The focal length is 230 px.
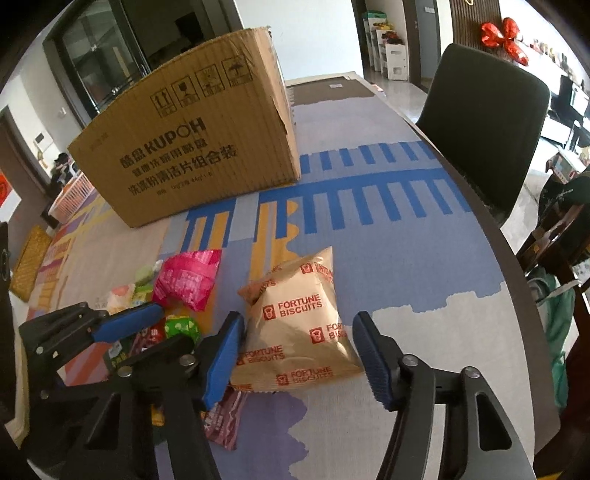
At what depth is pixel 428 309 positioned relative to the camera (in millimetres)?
124

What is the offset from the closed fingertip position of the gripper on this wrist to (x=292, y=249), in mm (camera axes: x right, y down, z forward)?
(-6, -40, 43)

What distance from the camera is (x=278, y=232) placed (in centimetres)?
18.5

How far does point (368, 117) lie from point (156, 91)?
272 millimetres

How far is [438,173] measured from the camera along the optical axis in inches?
7.27

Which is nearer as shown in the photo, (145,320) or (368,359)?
(368,359)

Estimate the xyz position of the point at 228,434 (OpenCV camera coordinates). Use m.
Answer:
(-0.042, 0.108, 0.100)

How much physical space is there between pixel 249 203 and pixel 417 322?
6.94 inches

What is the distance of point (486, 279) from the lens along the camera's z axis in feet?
0.398

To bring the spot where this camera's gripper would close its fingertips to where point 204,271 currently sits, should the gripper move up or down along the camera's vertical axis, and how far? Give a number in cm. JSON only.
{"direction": "up", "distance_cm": 2.4}

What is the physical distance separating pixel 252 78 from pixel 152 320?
0.608ft

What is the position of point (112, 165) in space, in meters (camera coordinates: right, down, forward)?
(-0.188, -0.089, 0.159)

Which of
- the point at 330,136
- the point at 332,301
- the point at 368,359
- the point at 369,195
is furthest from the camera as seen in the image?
the point at 330,136

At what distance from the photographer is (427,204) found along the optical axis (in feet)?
0.551

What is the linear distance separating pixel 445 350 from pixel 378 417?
56mm

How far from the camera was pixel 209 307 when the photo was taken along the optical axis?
16.0 centimetres

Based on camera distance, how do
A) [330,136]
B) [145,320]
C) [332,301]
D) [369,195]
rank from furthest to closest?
[330,136]
[369,195]
[145,320]
[332,301]

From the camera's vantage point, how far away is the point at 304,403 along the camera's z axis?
111mm

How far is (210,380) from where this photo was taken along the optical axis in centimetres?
6.6

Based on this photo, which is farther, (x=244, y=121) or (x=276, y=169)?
(x=276, y=169)

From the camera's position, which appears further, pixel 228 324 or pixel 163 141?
pixel 163 141

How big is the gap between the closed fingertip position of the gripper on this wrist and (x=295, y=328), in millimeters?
34

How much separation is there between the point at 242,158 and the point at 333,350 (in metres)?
0.167

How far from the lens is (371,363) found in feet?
0.272

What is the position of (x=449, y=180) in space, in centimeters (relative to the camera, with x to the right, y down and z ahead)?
(14.6, -7.2, 17.7)

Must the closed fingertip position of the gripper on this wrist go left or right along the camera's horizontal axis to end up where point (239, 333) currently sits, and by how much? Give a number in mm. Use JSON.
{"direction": "left", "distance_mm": 30}

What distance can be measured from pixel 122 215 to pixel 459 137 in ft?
2.412
